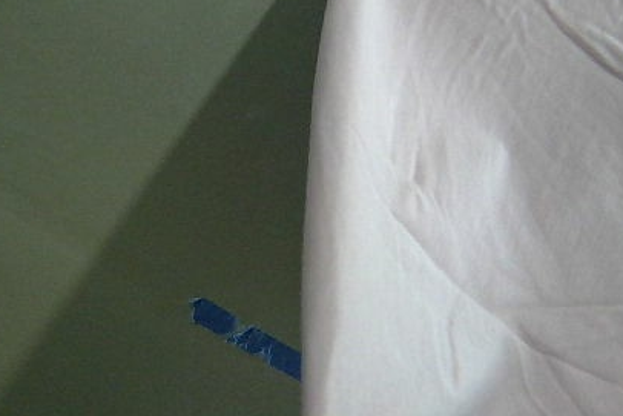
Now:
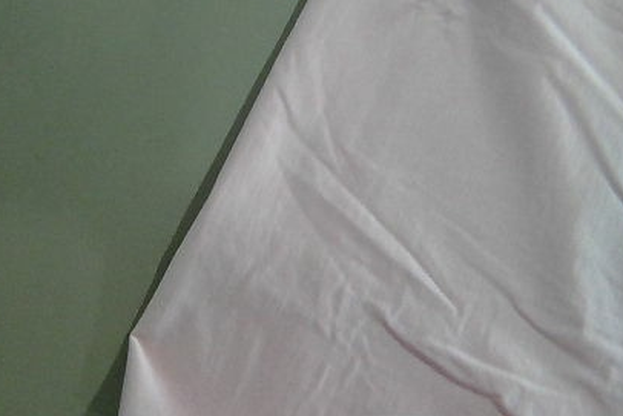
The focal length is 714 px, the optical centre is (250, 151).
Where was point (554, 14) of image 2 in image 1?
out of view
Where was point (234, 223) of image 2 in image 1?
out of view
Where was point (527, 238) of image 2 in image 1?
out of view
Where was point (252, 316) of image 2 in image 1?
out of view
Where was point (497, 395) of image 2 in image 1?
out of view
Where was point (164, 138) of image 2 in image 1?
out of view
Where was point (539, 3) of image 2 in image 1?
out of view
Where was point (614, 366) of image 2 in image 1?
out of view
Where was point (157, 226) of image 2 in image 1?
out of view
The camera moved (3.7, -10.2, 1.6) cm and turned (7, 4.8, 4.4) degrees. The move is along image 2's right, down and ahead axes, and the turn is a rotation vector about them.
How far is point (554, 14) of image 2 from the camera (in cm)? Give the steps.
Same point in image 1: out of view, so can't triangulate
Estimated depth ≈ 31.9 cm
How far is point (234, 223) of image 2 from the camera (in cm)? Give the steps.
Same point in image 1: out of view, so can't triangulate
Estimated depth ≈ 28.5 cm
